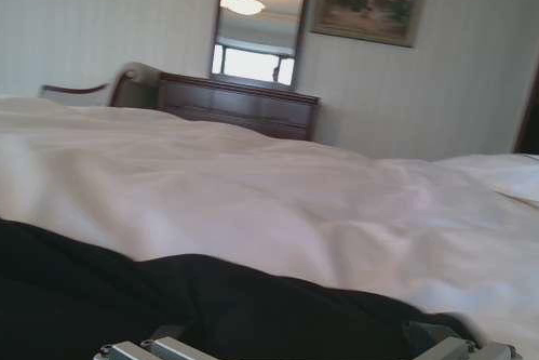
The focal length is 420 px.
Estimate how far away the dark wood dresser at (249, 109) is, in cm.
307.1
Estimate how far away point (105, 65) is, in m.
3.525
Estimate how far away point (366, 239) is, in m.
0.329
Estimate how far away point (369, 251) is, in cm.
29.9
